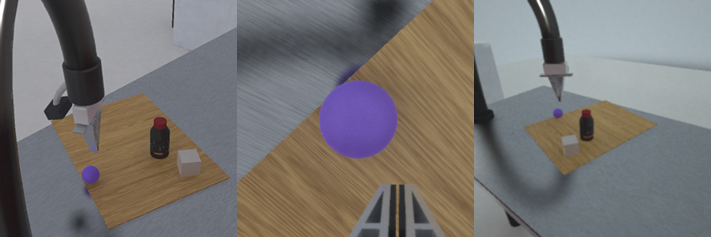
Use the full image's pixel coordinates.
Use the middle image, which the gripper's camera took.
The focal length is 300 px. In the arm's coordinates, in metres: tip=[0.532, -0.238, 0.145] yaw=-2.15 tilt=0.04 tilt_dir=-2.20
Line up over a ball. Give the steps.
Ball: pixel (358, 119)
Where the gripper would land: (393, 136)
Offset right in the picture ≈ -0.016 m
Offset up in the picture ≈ 0.016 m
Picture right, in the arm's axes = (cos(yaw), sin(yaw)) = (cos(-2.15), sin(-2.15)) = (-0.547, -0.837)
Picture up, in the arm's axes = (-sin(yaw), cos(yaw)) = (0.837, -0.547)
Move = offset right × picture right + offset up × picture up = -0.016 × (-0.547, -0.837) + 0.016 × (0.837, -0.547) = (0.022, 0.005) m
Goal = tip + move = (0.532, -0.238) + (0.022, 0.005) = (0.554, -0.233) m
Length of the move = √(0.022² + 0.005²) = 0.023 m
Lined up before moving (within 0.02 m)? 0.023 ≥ 0.02, so no
